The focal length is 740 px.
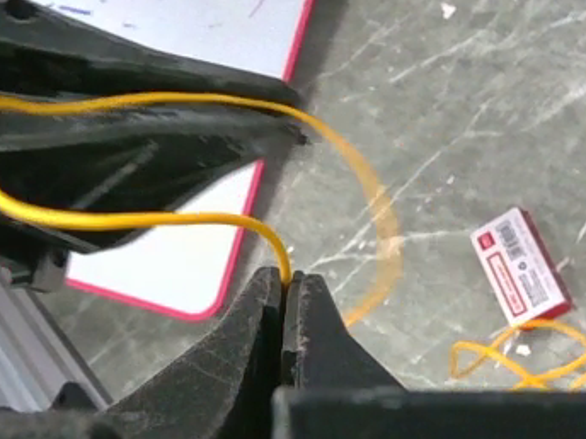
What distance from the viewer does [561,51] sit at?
49.1 cm

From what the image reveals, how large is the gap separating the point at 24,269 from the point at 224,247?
37.4 centimetres

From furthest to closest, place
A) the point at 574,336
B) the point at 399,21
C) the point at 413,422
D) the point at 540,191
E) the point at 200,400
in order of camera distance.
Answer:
the point at 399,21 → the point at 540,191 → the point at 574,336 → the point at 200,400 → the point at 413,422

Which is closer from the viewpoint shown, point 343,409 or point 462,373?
point 343,409

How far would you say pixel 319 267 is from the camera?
57.2cm

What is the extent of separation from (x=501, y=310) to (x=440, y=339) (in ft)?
0.155

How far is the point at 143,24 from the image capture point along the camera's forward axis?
23.73 inches

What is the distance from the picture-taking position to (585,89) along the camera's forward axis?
1.557 feet

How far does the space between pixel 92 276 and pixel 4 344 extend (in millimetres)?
250

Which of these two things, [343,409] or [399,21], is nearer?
[343,409]

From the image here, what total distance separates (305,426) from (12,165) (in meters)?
0.196

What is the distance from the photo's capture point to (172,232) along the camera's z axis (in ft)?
1.995

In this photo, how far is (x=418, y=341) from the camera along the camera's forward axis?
0.506m

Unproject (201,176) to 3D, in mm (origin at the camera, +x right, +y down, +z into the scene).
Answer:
(-28, -13, 227)

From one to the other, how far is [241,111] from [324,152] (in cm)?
39.2

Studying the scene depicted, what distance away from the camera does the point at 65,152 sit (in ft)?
0.710

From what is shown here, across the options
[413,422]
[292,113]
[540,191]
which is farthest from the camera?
[540,191]

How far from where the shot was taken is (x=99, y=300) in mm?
724

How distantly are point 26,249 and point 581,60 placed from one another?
1.267 ft

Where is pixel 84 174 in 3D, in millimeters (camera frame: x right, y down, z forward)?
(-62, -14, 223)

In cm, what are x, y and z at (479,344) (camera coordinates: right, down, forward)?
(12.2, 8.1, 47.9)

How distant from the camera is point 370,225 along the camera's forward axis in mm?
553
